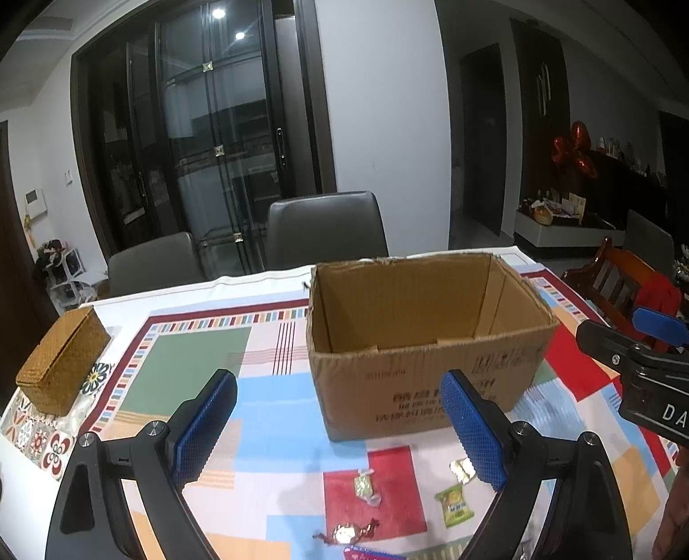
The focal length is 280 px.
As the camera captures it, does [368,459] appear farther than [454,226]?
No

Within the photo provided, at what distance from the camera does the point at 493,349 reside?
0.657ft

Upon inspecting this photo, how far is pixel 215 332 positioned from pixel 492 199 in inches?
118.91

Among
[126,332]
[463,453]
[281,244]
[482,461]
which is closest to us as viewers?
[482,461]

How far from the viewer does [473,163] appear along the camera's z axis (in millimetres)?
2890

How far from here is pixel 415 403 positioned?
9.18 inches

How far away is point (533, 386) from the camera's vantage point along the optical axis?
0.298m

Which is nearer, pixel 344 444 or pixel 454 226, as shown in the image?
pixel 344 444

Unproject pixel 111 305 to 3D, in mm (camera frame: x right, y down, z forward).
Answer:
(-708, 64, 613)

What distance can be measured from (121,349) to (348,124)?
1219mm

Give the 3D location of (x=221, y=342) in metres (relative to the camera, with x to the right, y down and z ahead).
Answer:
(-0.217, 0.109, 0.444)

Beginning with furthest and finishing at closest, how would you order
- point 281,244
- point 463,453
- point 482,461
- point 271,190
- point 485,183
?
point 485,183 → point 271,190 → point 281,244 → point 463,453 → point 482,461

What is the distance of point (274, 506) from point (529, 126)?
2.789 meters

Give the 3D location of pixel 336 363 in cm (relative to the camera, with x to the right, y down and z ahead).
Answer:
(-0.6, 6.2, 19.9)

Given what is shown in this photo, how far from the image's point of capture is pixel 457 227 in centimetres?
288.3

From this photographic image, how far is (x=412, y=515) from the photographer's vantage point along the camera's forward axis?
0.188m

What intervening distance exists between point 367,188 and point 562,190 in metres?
2.154

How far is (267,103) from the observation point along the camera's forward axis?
3.715 ft

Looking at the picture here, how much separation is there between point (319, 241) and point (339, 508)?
0.772m

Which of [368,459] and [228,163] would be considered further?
[228,163]

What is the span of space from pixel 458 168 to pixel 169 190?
10.642 ft

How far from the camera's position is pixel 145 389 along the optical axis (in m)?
0.344

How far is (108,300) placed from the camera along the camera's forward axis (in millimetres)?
642
